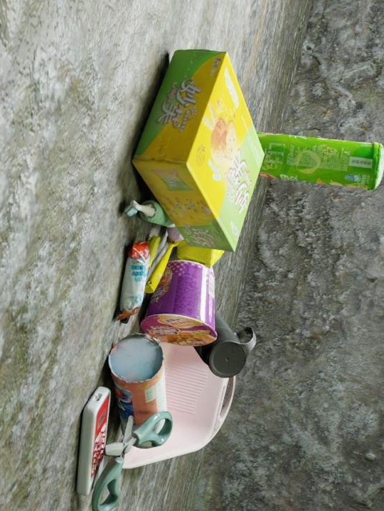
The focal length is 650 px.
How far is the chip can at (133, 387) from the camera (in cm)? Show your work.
Opposite edges: (127, 335), (145, 420)
Actual size across the line of sight ~ 11.7 cm
Size in pixels = sqrt((145 - 127)**2 + (420 - 335)**2) = 87 px
Distance = focal length * actual size / size in pixels = 650 * 11.7 / 87 = 87.4 cm
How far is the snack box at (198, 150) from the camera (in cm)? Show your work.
Opposite edges: (228, 57), (177, 228)
Actual size across the line of sight ~ 21.8 cm
Size in pixels = sqrt((228 - 177)**2 + (228 - 57)**2) = 178 px
Distance = focal length * actual size / size in pixels = 650 * 21.8 / 178 = 79.6 cm
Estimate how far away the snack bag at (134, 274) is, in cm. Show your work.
Opposite edges: (148, 238), (126, 322)
Actual size across the line of sight ~ 10.5 cm
Size in pixels = sqrt((148 - 126)**2 + (322 - 238)**2) = 87 px
Distance = focal length * actual size / size in pixels = 650 * 10.5 / 87 = 78.4 cm
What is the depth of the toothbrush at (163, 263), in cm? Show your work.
Opposite edges: (173, 241), (147, 293)
Actual size across the line of sight ~ 8.1 cm
Size in pixels = sqrt((173 - 147)**2 + (293 - 241)**2) = 58 px
Distance = focal length * actual size / size in pixels = 650 * 8.1 / 58 = 90.8 cm
